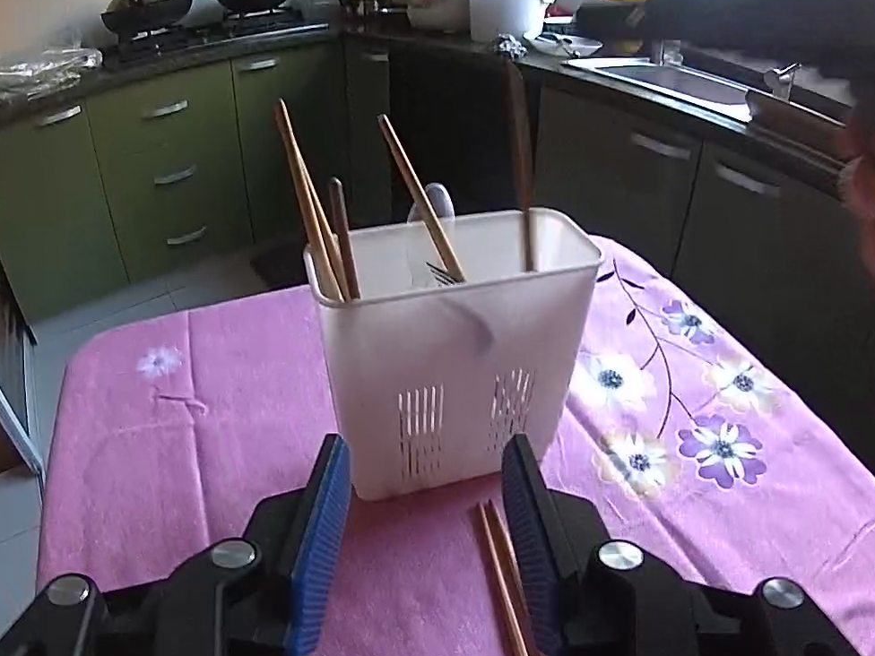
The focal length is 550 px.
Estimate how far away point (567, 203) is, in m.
1.190
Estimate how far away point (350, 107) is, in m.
1.808
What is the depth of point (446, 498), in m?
0.338
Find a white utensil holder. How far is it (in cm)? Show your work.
Pixel: (457, 349)
Edges: (328, 373), (584, 320)
Size in the image = √((584 − 328)² + (373 − 320)²) = 261 px
Physical size ≈ 13.6 cm
Depth = focal length × physical size ÷ size in the image = 550 × 13.6 ÷ 261 = 28.7 cm
